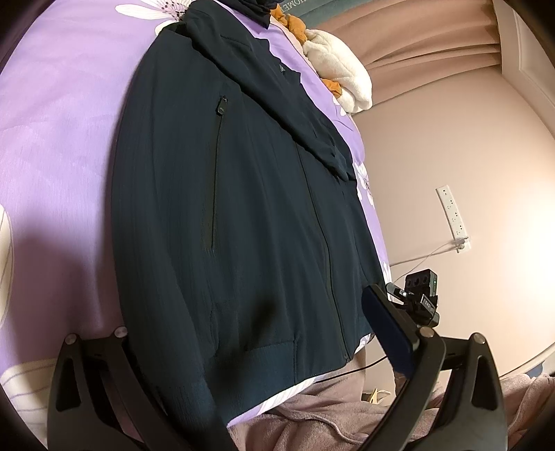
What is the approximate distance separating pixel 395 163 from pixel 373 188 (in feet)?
0.82

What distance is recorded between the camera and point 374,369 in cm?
90.7

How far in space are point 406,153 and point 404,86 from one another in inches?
26.27

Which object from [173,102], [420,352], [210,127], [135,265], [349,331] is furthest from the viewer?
[349,331]

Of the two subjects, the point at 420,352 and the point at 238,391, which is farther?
the point at 238,391

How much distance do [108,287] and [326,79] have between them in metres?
0.96

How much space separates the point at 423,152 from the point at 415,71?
0.72 metres

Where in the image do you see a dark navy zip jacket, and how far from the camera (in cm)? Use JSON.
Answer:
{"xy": [243, 208], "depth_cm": 16.1}

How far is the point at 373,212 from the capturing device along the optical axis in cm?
78.2

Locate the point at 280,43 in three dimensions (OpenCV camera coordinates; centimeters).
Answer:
(0.6, -58.9, 49.6)

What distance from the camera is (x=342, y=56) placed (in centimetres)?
66.3

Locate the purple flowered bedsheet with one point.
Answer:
[62, 146]

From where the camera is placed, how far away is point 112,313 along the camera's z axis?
0.07m

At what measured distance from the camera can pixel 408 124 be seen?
1261 millimetres

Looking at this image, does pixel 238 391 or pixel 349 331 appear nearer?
pixel 238 391

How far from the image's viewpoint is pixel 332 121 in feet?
2.55

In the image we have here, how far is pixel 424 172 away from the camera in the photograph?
111.6 cm

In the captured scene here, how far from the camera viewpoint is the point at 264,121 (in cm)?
25.2

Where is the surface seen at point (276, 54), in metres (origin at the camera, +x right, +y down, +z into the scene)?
(-0.004, -0.547, 0.513)
